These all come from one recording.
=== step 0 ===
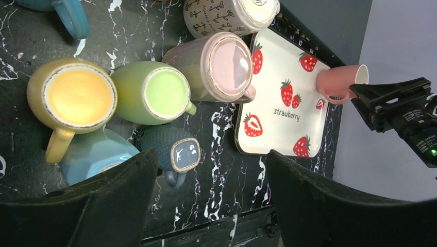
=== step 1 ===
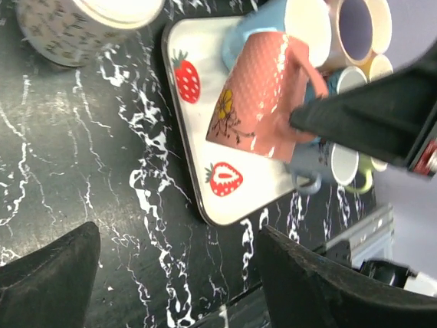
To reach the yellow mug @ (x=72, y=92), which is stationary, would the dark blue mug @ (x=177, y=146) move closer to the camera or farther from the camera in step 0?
closer
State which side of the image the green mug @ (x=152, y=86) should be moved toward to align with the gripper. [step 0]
right
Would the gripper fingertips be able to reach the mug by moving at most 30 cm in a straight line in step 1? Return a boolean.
true
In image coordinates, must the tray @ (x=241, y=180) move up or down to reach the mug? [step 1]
up
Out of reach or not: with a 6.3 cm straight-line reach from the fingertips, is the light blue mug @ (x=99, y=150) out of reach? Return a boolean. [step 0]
true
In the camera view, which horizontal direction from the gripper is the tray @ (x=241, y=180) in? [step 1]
right
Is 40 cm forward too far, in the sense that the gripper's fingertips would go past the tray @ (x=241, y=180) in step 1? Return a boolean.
true
